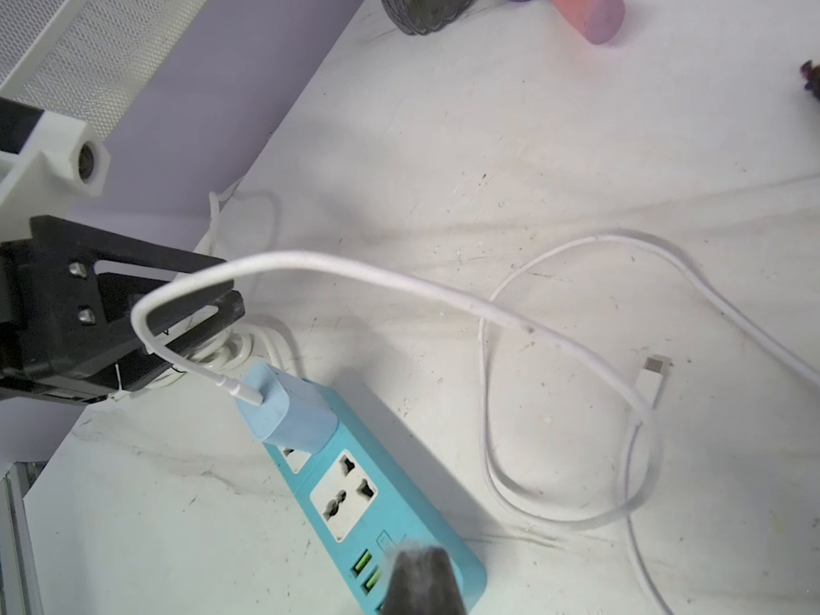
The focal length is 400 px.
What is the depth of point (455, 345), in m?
0.255
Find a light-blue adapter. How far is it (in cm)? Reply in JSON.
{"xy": [285, 411], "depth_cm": 20.7}
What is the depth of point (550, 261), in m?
0.245
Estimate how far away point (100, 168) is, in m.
0.219
